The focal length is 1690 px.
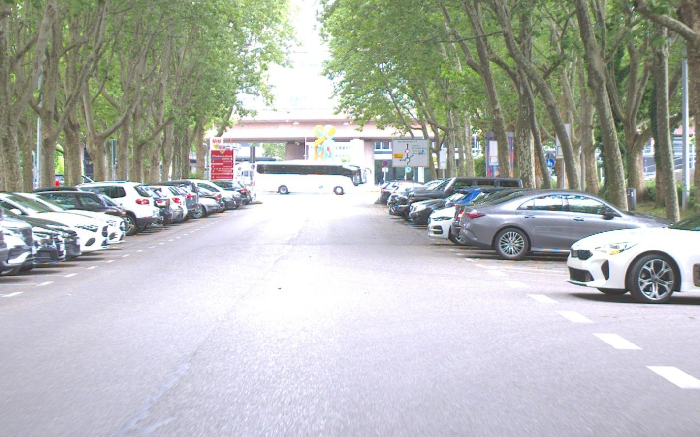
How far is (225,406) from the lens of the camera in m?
11.4

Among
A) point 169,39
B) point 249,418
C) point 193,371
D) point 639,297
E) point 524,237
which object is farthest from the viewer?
point 169,39

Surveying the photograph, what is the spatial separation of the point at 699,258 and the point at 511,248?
11474 millimetres

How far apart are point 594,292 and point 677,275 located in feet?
7.95

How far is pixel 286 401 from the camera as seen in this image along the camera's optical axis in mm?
11776

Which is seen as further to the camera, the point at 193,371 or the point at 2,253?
the point at 2,253

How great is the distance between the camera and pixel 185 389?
485 inches

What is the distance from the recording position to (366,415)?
1111 centimetres

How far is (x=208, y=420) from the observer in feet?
35.2

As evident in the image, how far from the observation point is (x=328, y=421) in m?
10.8

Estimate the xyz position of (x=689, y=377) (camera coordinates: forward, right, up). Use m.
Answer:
(13.51, 2.72, -1.27)

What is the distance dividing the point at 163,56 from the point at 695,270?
2231 inches

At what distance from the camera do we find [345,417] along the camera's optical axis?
1093 cm

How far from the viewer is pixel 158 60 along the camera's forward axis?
7622cm

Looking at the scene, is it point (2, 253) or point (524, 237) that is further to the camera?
point (524, 237)

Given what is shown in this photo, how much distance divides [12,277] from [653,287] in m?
11.3

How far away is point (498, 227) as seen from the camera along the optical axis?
110ft

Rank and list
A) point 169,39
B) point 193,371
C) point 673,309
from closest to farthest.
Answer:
point 193,371 < point 673,309 < point 169,39

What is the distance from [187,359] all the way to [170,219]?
3736cm

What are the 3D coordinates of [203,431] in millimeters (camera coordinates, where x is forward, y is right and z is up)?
(10197, -886, -1279)

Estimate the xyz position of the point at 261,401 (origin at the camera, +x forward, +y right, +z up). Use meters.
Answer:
(11.61, -0.61, -1.25)

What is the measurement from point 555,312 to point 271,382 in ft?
25.9
